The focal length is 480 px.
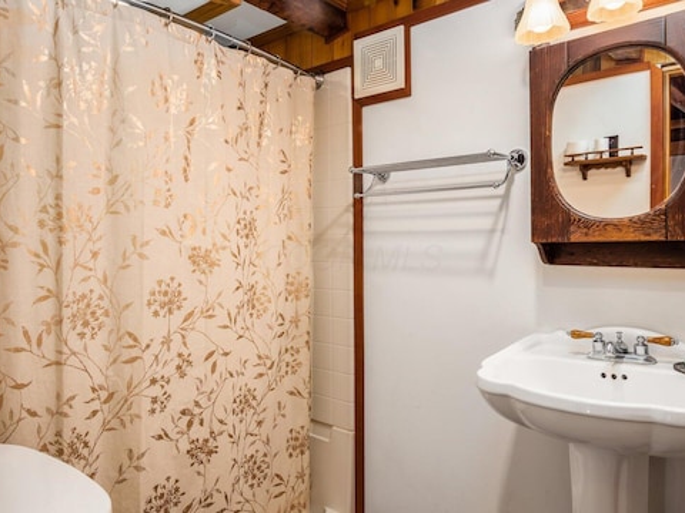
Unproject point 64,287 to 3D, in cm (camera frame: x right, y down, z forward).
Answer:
(-74, 8, 130)

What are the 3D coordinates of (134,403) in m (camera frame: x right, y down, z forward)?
(-0.62, 0.44, 1.45)

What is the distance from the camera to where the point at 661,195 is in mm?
1255

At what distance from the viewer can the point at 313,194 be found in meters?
2.11

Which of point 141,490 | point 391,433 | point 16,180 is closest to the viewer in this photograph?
point 16,180

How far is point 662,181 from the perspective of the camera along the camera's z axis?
1.26 metres

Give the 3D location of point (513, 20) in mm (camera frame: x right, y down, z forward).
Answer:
(554, -767, 1559)

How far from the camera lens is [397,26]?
1.82m

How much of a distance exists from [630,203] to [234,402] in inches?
55.4

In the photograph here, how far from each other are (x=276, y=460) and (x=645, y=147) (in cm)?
165

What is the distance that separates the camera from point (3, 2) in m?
1.21

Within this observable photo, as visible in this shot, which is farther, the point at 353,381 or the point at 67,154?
the point at 353,381

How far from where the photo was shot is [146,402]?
4.84 ft

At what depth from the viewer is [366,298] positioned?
194 cm

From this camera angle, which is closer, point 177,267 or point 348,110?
point 177,267

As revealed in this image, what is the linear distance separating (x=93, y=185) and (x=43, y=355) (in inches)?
18.5

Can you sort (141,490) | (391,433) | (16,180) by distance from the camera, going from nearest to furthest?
(16,180) < (141,490) < (391,433)

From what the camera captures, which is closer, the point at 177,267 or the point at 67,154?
the point at 67,154

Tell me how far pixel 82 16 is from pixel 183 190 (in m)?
0.54

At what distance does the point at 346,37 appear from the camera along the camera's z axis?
2.01 metres

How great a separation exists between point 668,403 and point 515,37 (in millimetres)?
1081

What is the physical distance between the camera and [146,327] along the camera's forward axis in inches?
58.1

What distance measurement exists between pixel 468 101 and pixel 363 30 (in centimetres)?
59
